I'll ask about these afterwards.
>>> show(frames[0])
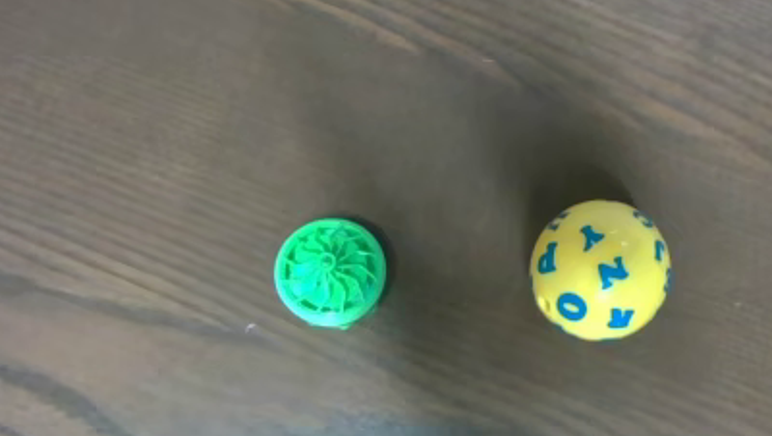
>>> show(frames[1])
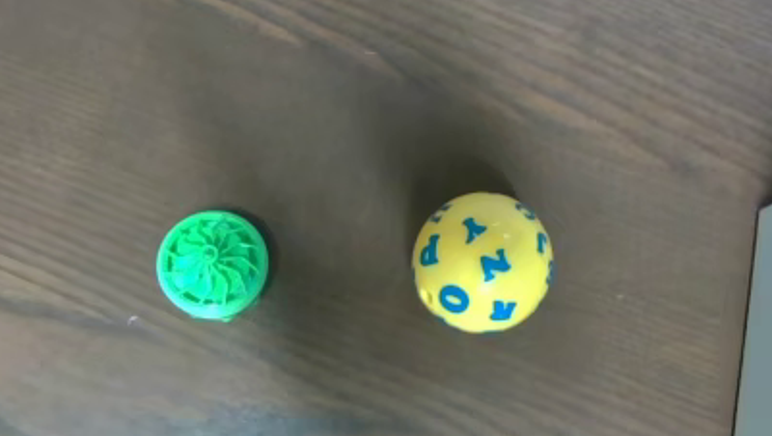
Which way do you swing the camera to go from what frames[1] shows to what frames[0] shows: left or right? left
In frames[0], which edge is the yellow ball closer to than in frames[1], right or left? right
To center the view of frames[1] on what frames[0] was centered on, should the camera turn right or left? left
